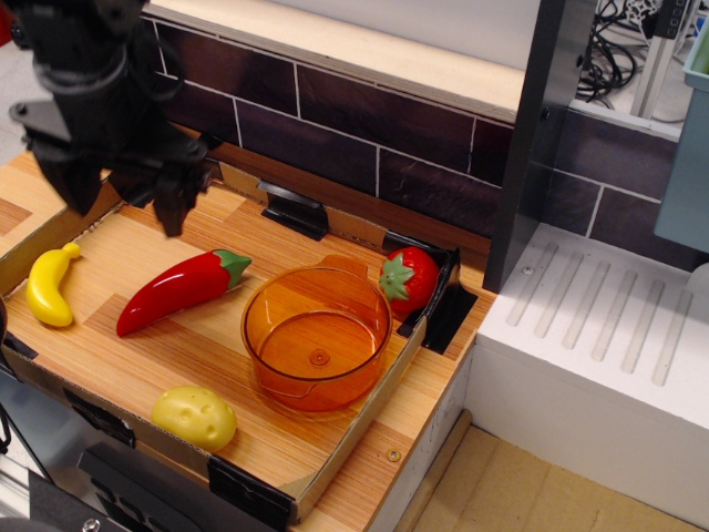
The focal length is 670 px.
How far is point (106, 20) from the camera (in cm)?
27.5
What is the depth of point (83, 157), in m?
0.35
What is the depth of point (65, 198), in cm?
37.6
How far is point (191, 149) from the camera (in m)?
0.34
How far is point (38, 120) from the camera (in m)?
0.34
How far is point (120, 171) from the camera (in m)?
0.36
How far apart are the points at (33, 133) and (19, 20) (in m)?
0.09
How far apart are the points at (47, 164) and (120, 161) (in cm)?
3.8
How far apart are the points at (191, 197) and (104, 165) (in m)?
0.05
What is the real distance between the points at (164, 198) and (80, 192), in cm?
6.2
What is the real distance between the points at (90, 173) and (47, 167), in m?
0.03
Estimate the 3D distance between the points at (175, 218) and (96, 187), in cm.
6.6
